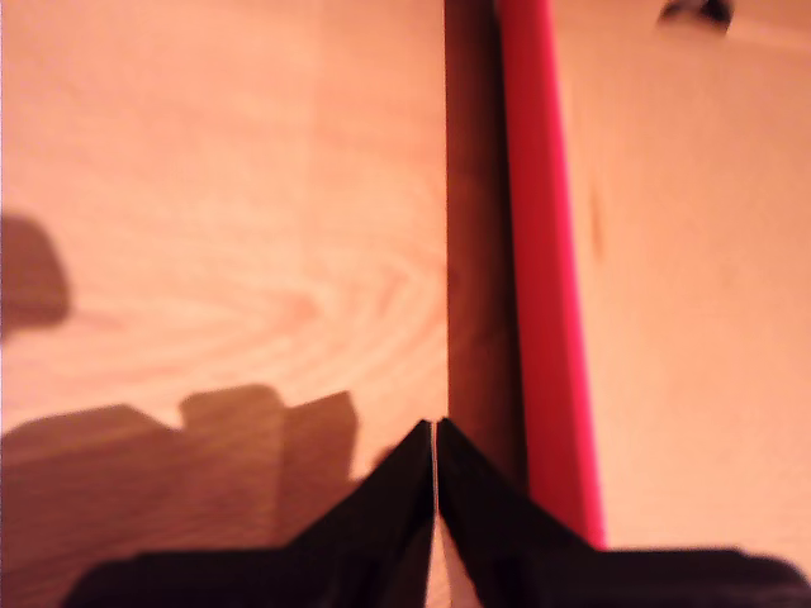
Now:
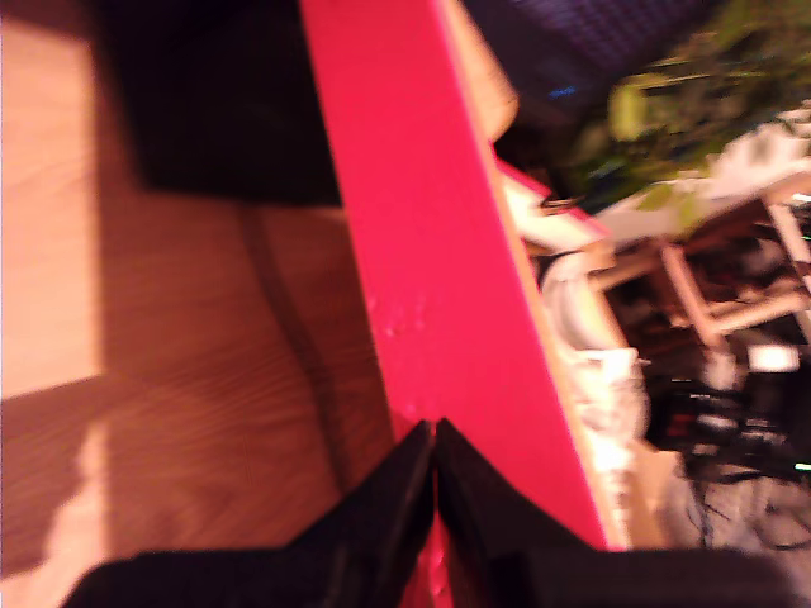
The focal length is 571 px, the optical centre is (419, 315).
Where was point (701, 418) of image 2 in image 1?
out of view
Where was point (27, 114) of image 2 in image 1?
out of view
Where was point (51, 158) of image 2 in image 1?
out of view
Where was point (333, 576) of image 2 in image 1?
on the gripper
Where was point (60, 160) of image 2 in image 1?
out of view
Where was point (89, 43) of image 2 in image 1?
out of view
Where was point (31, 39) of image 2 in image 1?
out of view
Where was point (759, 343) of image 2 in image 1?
out of view
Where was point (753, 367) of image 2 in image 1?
out of view
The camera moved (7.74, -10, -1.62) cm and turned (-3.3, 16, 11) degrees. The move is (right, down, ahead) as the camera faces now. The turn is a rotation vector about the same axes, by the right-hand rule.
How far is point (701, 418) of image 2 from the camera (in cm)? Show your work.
Same point in image 1: out of view, so can't triangulate
Depth by eye ≈ 48.6 cm
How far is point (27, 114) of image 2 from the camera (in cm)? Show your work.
Same point in image 1: out of view, so can't triangulate
Depth by eye ≈ 27.2 cm
